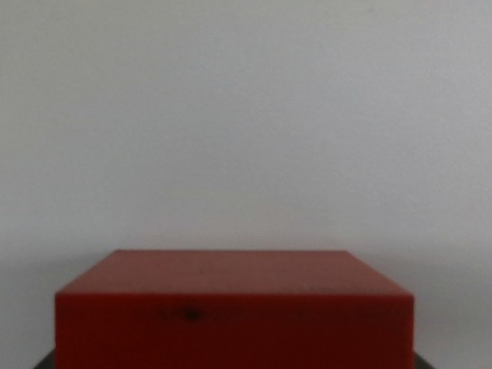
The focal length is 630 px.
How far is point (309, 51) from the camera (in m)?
0.139
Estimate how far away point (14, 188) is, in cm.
14.3
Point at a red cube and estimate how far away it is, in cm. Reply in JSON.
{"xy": [233, 351], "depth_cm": 9.0}
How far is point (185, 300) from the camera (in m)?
0.091
